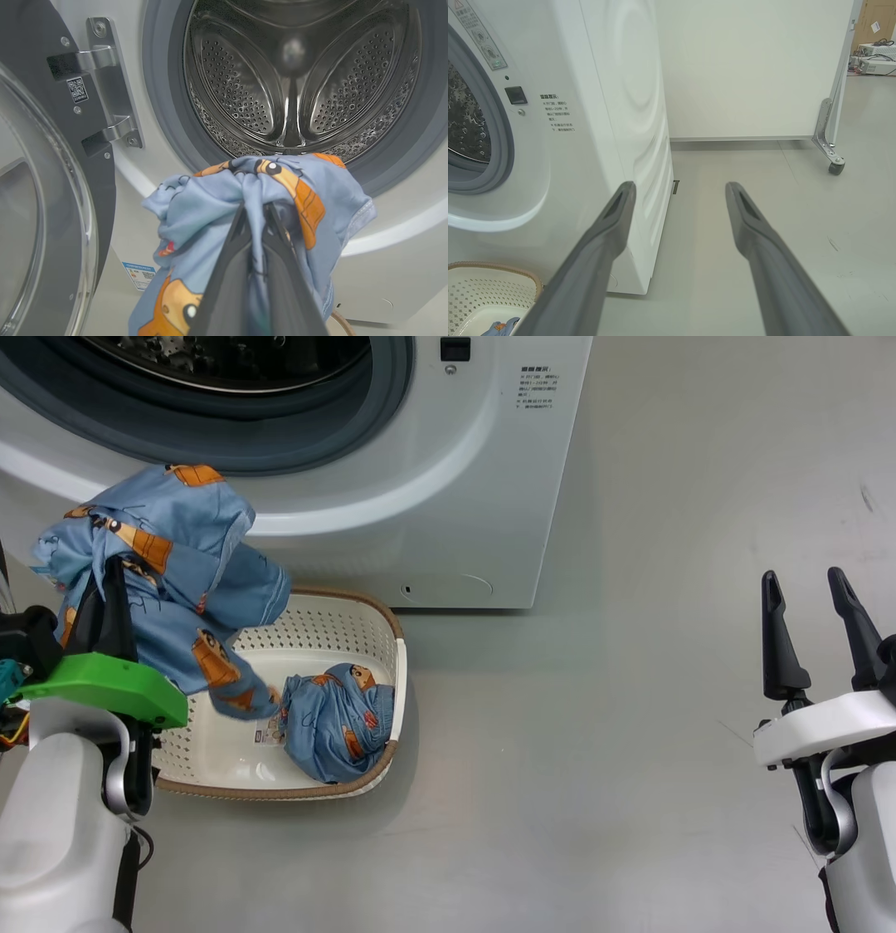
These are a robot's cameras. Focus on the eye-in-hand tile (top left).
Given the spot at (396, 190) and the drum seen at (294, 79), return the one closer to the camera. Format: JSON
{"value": "spot at (396, 190)"}
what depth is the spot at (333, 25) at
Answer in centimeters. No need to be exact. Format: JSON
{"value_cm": 46}
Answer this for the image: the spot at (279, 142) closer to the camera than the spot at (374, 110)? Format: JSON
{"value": false}
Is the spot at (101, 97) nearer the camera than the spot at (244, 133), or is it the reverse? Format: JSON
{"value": "spot at (101, 97)"}
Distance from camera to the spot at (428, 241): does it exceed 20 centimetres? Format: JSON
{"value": true}
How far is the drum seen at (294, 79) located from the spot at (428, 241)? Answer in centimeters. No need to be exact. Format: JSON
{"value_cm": 43}
